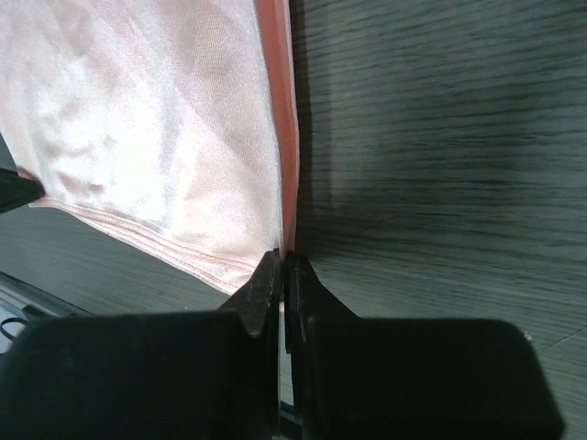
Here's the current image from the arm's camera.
the spot at column 277, row 89 camera distance:
12 cm
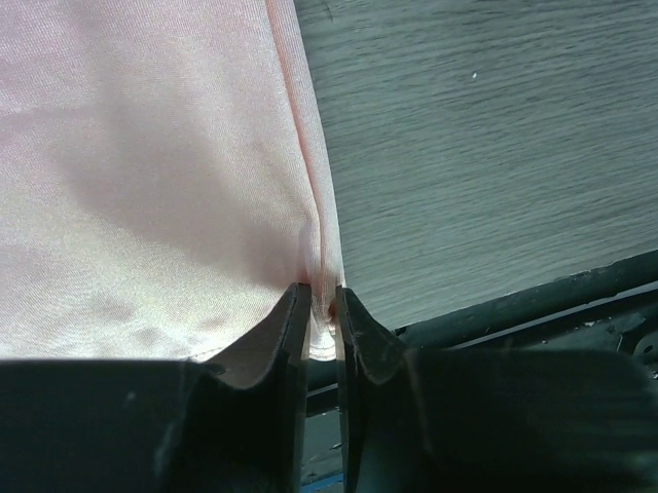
the spot at column 615, row 383 camera distance:
3 cm
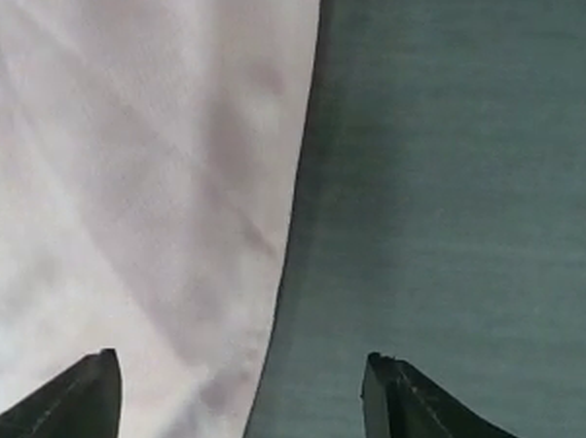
the spot at column 553, row 57 camera distance:
19 cm
